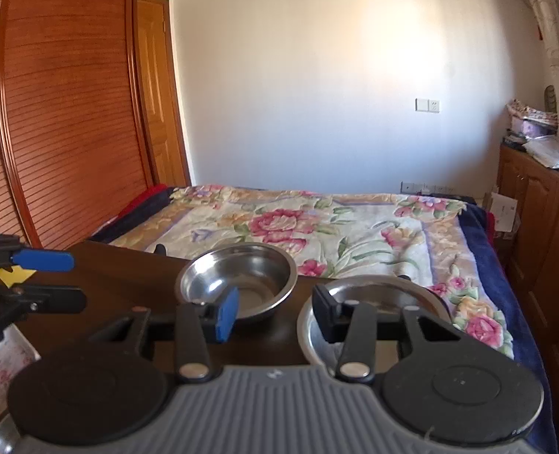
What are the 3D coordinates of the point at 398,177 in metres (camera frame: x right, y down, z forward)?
(0.822, -0.342, 1.741)

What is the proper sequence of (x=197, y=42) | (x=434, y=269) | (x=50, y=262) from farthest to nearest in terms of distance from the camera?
(x=197, y=42) → (x=434, y=269) → (x=50, y=262)

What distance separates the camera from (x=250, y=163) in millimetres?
2086

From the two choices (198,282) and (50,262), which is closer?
(50,262)

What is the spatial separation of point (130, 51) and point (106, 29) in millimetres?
185

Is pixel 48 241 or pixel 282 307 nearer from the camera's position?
pixel 282 307

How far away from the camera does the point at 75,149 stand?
819 millimetres

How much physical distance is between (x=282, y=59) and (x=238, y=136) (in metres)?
0.681

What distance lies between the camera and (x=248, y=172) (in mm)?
2128

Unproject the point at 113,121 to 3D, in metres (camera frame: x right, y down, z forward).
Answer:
(-0.728, -0.465, 0.973)

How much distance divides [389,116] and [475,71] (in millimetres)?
722

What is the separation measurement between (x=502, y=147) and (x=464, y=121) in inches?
12.99

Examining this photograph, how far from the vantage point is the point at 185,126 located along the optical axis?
2.122m

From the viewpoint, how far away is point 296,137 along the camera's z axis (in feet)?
6.136

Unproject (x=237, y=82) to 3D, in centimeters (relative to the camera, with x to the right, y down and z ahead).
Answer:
(-30.9, -107.5, 181.4)

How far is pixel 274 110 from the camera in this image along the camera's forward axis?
1830 millimetres

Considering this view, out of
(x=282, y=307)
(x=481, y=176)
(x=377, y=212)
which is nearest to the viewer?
(x=282, y=307)

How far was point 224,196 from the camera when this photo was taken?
1326 millimetres

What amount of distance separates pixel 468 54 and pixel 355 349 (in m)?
1.985

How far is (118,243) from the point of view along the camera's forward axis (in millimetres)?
884

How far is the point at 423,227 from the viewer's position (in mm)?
903

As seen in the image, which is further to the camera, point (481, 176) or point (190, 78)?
point (190, 78)

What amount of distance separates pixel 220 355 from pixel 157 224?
930mm
